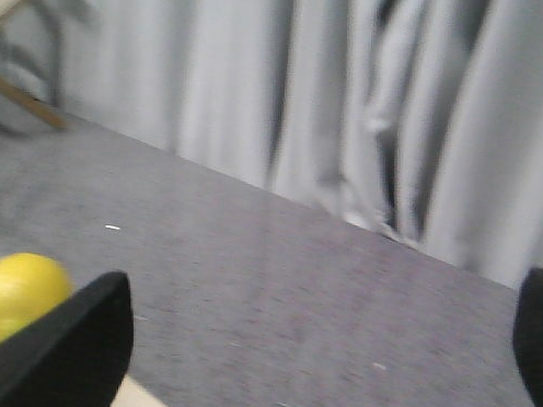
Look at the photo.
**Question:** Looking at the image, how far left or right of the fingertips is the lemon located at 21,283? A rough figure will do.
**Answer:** Probably 20 centimeters left.

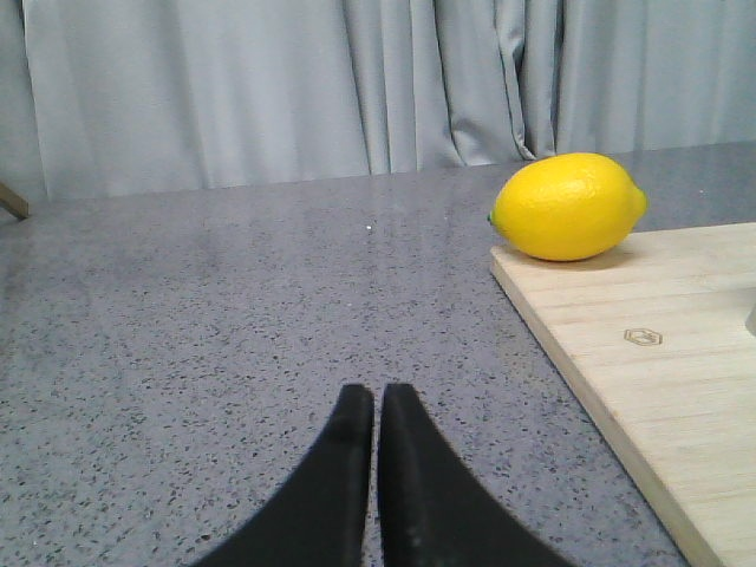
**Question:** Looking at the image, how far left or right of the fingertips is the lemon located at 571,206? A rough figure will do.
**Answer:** Probably 11 centimeters right.

